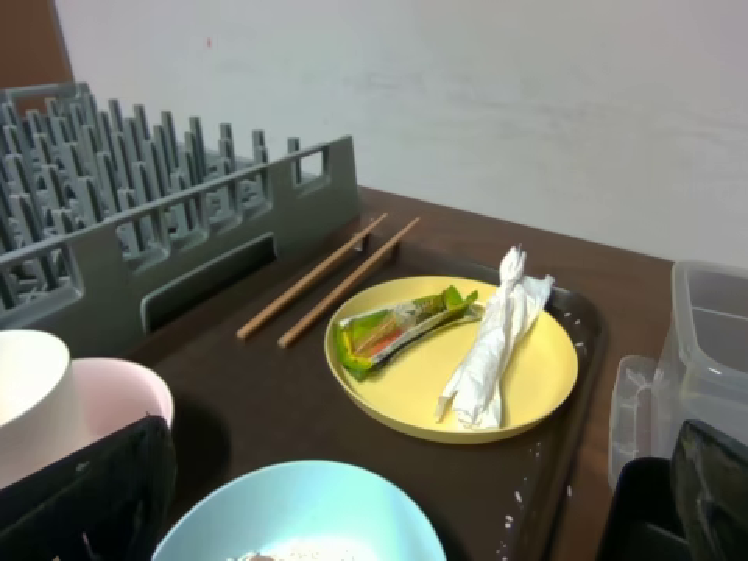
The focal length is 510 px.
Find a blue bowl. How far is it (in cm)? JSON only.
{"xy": [301, 499], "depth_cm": 23.9}
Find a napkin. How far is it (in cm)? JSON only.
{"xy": [516, 304], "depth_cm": 40.6}
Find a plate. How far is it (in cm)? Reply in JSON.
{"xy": [398, 391], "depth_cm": 34.8}
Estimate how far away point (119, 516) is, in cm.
8.1
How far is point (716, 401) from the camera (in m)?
0.24
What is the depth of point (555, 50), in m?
0.54
